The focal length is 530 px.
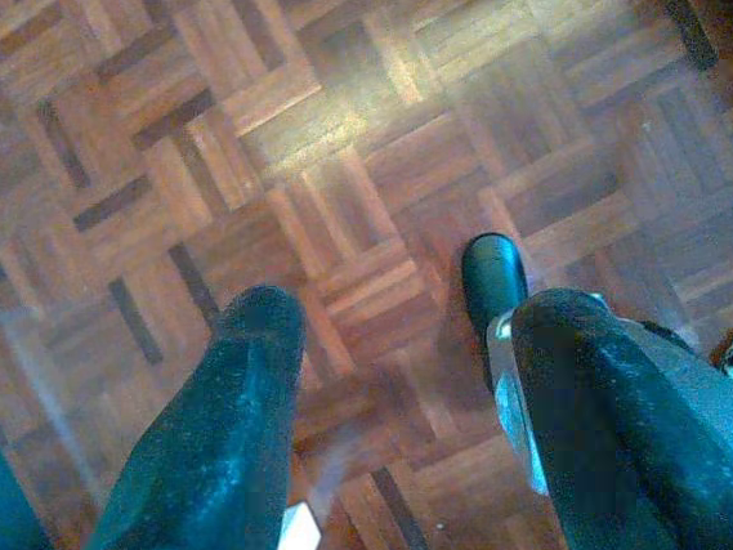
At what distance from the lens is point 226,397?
0.064 meters

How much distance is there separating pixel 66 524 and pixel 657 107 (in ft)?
3.082

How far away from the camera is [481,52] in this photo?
610 millimetres

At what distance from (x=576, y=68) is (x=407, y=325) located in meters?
0.356

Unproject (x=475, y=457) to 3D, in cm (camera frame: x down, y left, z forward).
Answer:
(22.8, -13.5, 64.7)

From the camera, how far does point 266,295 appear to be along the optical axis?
9.8cm

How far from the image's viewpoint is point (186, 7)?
0.650 meters

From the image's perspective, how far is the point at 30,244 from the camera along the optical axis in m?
0.710

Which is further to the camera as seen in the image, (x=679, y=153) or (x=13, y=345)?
(x=13, y=345)

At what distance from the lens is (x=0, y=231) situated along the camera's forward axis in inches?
28.17

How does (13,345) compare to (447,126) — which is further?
(13,345)

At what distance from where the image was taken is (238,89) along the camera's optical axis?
64.9cm

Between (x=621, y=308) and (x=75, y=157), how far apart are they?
2.338ft

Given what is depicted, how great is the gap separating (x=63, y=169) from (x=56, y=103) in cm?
8.5

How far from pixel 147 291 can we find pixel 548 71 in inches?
22.30

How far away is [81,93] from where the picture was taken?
2.228 ft

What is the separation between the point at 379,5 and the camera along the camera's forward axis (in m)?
0.622

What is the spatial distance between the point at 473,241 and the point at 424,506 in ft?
1.123

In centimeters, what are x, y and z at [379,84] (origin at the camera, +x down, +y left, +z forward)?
(-22.6, -1.4, 62.6)

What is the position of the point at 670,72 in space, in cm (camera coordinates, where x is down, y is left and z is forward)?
(-22.7, -34.0, 58.8)
